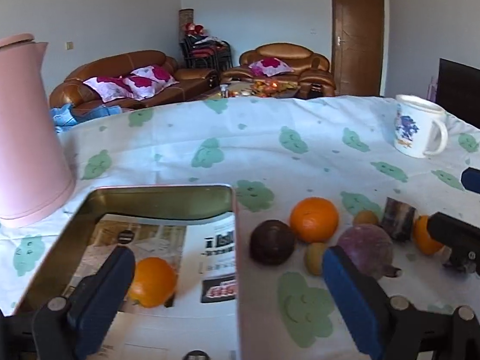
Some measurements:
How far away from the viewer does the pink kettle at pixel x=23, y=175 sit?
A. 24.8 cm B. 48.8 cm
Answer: A
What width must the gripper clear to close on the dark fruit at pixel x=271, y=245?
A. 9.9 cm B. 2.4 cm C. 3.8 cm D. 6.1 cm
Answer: C
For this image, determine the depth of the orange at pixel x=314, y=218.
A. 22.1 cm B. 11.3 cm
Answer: A
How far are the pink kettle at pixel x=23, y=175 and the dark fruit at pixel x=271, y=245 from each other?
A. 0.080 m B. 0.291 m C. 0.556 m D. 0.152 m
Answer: B
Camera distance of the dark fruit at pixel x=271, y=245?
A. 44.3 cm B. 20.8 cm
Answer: B
